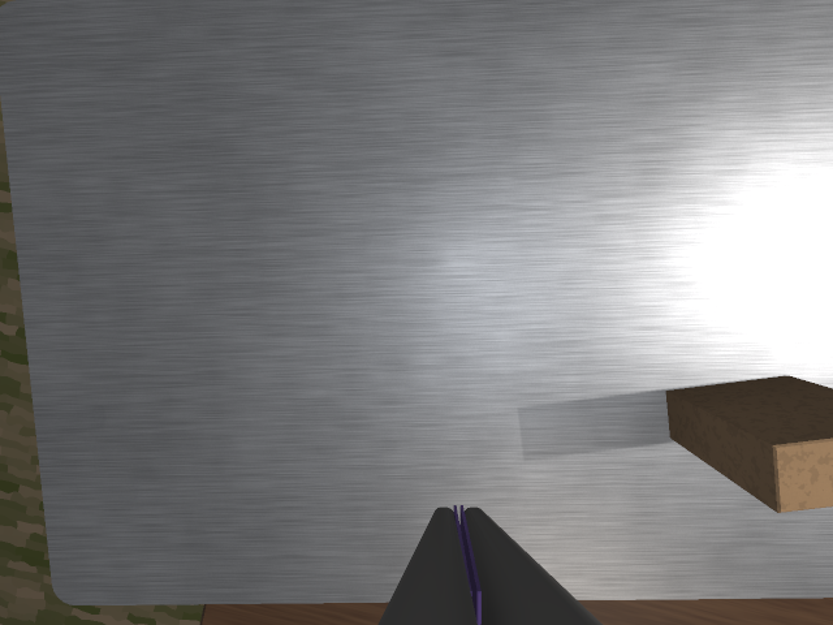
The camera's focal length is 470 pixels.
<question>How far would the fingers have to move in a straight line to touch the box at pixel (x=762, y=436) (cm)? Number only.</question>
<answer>14.3</answer>
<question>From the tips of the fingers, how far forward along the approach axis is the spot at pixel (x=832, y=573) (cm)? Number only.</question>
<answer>14.4</answer>
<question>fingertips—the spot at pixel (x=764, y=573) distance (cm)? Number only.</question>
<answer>25.6</answer>
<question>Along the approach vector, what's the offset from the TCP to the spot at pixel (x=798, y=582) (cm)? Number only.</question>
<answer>14.5</answer>
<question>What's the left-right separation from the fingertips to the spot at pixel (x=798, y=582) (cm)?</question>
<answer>20.4 to the right</answer>
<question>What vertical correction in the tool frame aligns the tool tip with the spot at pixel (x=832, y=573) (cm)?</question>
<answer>10.1 down</answer>
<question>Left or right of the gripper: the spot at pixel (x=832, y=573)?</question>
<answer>right</answer>
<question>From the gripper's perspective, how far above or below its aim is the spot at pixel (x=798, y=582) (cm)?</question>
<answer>10.6 down</answer>
